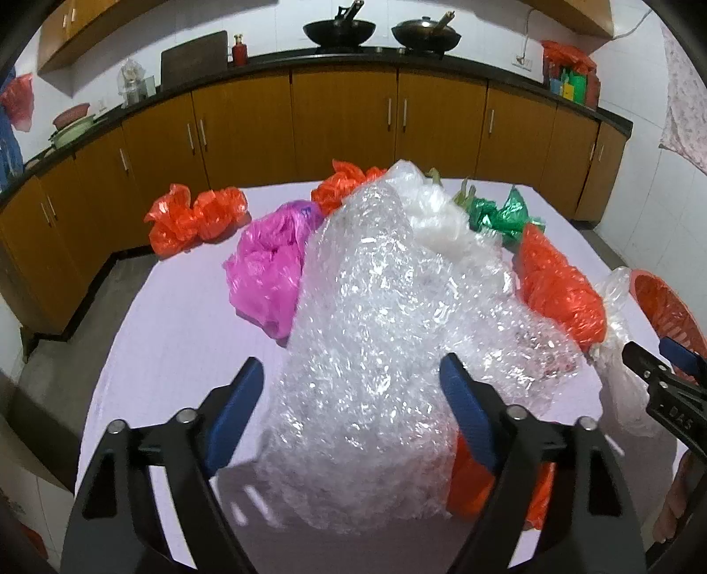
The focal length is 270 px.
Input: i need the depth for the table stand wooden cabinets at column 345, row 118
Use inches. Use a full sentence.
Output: The range from the camera to the table stand wooden cabinets at column 345, row 118 is 34.0 inches.
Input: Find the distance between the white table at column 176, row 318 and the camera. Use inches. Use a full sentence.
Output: The white table at column 176, row 318 sits 8.1 inches from the camera.
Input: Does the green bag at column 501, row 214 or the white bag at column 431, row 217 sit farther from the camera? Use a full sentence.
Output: Between the green bag at column 501, row 214 and the white bag at column 431, row 217, the one lying at greater depth is the green bag.
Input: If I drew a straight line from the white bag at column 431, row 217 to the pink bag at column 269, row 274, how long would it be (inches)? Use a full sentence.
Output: The white bag at column 431, row 217 and the pink bag at column 269, row 274 sit about 4.7 inches from each other.
